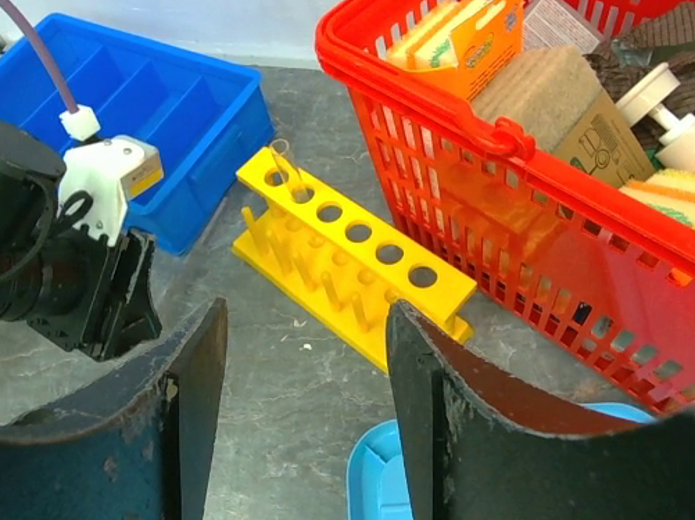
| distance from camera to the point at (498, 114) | 33.5 cm |
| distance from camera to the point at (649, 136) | 38.3 cm |
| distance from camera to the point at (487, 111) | 34.5 cm |
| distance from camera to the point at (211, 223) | 56.9 cm |
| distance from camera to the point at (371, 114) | 37.5 cm |
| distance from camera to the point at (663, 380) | 37.1 cm |
